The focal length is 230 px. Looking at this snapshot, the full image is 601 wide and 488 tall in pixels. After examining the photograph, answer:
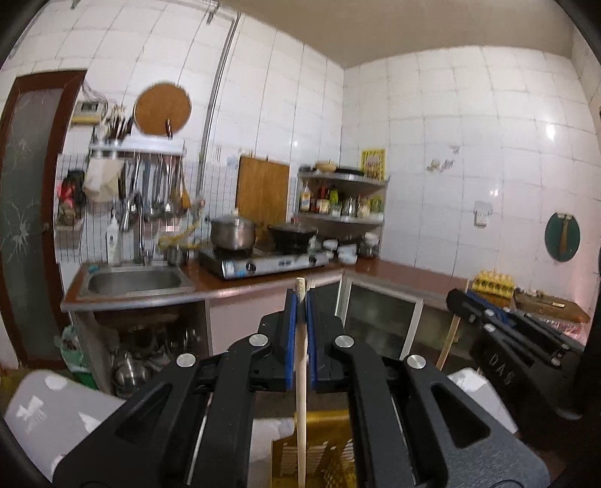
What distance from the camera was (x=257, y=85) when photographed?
1.454 m

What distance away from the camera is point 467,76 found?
1.159m

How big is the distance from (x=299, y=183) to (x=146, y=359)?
1683mm

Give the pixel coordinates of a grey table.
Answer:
(56, 409)

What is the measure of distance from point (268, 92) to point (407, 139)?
3.916ft

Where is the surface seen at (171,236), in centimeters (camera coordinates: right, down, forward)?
(-74.9, -1.8, 120.9)

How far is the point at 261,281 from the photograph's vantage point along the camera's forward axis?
3.516 feet

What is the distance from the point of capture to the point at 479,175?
1.266 metres

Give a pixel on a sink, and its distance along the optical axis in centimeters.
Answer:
(135, 282), 82.9 centimeters

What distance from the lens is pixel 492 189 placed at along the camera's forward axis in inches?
47.23

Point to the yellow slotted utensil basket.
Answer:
(331, 451)

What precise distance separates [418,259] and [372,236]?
436 millimetres

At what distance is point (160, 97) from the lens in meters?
1.003

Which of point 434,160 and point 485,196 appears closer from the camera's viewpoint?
point 485,196

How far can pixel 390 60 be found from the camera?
1.654m

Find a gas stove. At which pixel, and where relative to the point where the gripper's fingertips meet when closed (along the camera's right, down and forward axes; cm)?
[259, 258], offset (-20.3, 6.3, 101.8)

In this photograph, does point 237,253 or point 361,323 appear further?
point 361,323

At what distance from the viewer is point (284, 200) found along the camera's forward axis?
1.777 meters

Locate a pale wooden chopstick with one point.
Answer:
[301, 393]

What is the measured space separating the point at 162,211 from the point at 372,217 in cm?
151.9

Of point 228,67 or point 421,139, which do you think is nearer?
point 228,67

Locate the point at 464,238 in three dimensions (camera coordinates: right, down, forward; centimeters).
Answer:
(118.8, -0.8, 138.6)
